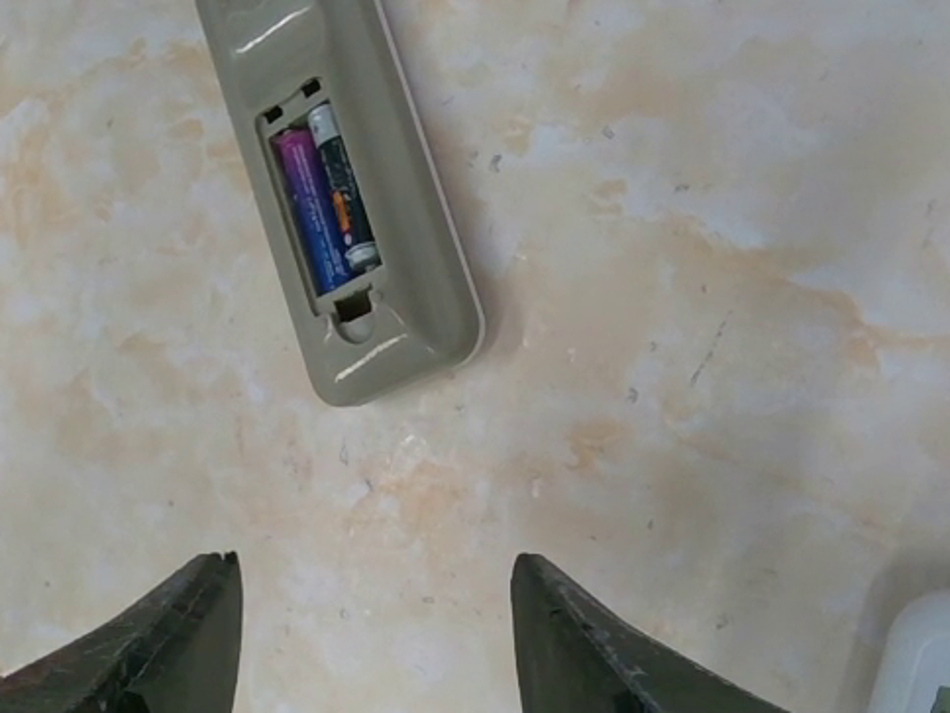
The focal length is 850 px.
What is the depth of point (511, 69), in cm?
20.7
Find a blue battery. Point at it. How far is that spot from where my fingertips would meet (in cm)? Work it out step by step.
Where the fingertips would meet: at (370, 571), depth ~ 14.9 cm
Blue battery: at (297, 148), depth ~ 21.7 cm
Ahead = object depth - fingertip depth = 21.7 - 14.9 = 6.8 cm
Right of the fingertips ~ -2.1 cm
Down from the fingertips ~ -9.9 cm
Total distance = sqrt(ahead**2 + right**2 + down**2) = sqrt(6.8**2 + (-2.1)**2 + (-9.9)**2) = 12.2 cm
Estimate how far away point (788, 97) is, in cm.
17.6
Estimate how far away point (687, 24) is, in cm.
18.5
